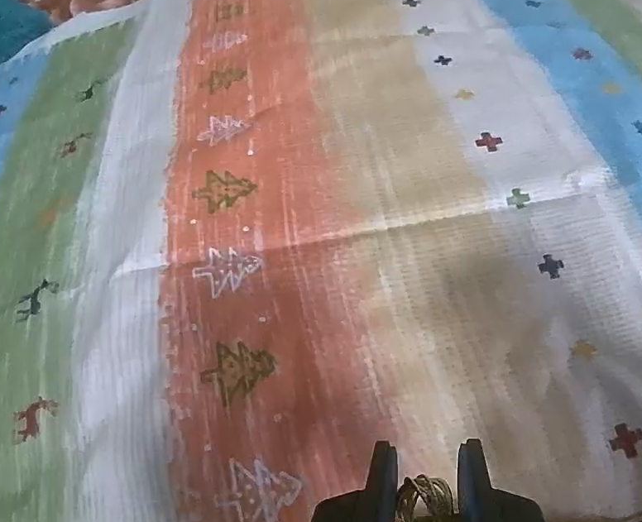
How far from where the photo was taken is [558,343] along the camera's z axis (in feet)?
0.833

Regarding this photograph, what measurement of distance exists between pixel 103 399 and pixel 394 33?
1.284 ft

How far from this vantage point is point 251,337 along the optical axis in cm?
27.5

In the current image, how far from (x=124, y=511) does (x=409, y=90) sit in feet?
1.161

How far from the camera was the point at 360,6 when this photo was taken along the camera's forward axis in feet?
1.591

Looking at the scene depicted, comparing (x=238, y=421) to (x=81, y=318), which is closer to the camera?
(x=238, y=421)

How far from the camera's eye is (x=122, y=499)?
22.6 centimetres

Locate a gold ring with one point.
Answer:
(424, 511)

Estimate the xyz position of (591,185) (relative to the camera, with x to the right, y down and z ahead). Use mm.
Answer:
(184, -58, 315)

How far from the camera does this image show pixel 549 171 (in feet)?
1.071

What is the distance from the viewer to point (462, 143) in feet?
1.151

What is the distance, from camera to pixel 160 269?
30.8 cm

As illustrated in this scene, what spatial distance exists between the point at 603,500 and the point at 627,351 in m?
0.088

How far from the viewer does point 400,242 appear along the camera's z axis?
1.002 ft

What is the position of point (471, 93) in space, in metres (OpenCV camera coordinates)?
(0.115, -0.138, 0.385)

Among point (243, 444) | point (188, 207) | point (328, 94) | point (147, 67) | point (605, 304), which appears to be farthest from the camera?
point (147, 67)

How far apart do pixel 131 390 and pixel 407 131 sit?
25.5 cm

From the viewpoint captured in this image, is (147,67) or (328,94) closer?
(328,94)
